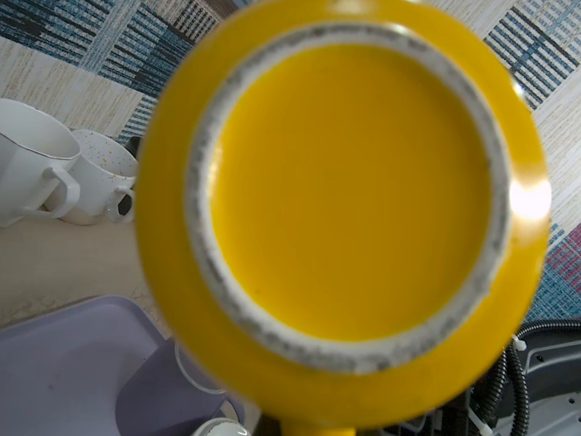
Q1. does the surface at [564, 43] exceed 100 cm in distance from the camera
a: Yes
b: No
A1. b

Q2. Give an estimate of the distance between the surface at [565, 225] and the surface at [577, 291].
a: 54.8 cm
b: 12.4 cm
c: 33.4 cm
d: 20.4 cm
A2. b

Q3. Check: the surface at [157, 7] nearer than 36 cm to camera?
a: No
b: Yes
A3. a

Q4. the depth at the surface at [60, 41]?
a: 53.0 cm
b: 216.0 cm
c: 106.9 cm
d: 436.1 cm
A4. a

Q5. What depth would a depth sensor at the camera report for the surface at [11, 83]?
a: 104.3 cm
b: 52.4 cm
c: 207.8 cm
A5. b

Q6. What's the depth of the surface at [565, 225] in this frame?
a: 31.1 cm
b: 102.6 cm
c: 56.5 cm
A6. c

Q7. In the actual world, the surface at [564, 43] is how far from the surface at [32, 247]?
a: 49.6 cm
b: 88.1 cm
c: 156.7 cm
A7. b

